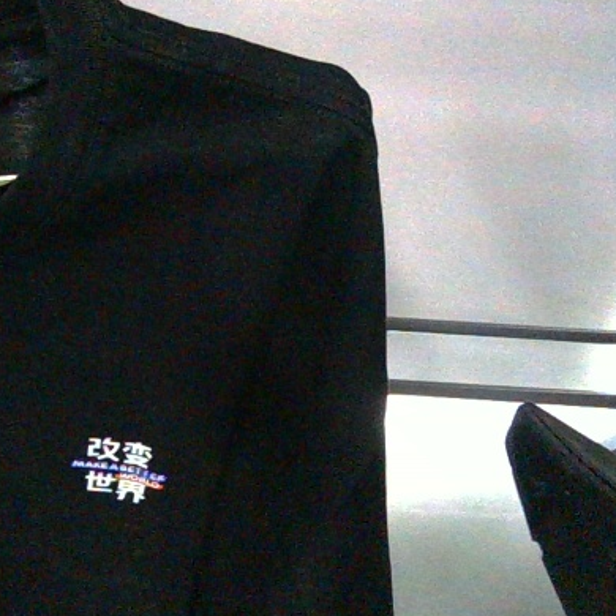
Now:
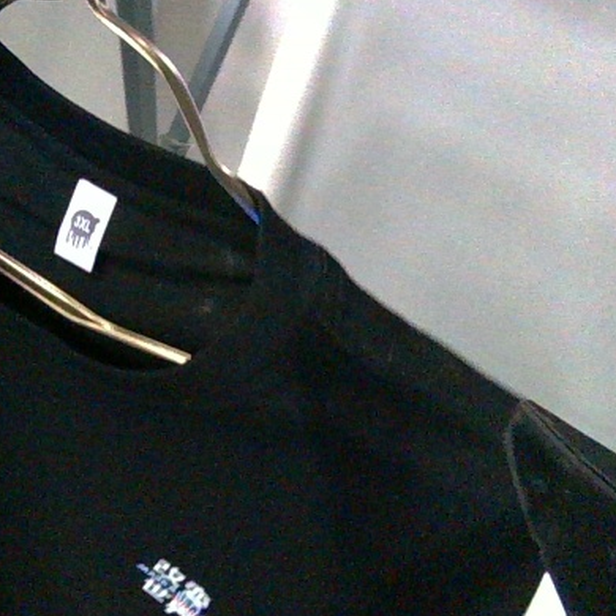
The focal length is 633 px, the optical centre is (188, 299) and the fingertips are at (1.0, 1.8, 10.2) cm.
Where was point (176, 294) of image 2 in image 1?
out of view
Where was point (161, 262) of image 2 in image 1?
out of view
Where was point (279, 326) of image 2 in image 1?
[78, 77]
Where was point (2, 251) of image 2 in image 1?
out of view
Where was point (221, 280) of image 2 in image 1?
[22, 94]
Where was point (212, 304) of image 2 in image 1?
[22, 122]
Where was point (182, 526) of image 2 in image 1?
[89, 382]
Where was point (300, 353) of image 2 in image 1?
[110, 95]
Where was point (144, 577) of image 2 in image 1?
[84, 473]
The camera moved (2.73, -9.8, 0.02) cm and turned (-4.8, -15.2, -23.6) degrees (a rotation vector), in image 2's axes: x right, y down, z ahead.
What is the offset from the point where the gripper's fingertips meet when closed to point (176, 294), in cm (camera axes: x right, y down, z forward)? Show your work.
Match in image 1: out of view, so can't triangulate
Depth: about 24.4 cm
Right of the camera = (x - centre x) * depth / focal length = (176 - 188) * 24.4 / 633 = -0.5 cm
Down from the camera = (y - centre y) * depth / focal length = (294 - 299) * 24.4 / 633 = -0.2 cm
Offset = (right, down, depth) - fingertips = (-0.5, -0.2, 24.4) - (1.0, 1.8, 10.2) = (-1.5, -2.0, 14.2) cm
If I closed now, would that point be between the fingertips? no
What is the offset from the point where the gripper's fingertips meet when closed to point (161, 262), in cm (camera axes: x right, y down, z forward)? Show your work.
Match in image 1: out of view, so can't triangulate
Depth: about 24.4 cm
Right of the camera = (x - centre x) * depth / focal length = (161 - 188) * 24.4 / 633 = -1.0 cm
Down from the camera = (y - centre y) * depth / focal length = (262 - 299) * 24.4 / 633 = -1.4 cm
Offset = (right, down, depth) - fingertips = (-1.0, -1.4, 24.4) - (1.0, 1.8, 10.2) = (-2.0, -3.2, 14.2) cm
If I closed now, would that point be between the fingertips? no
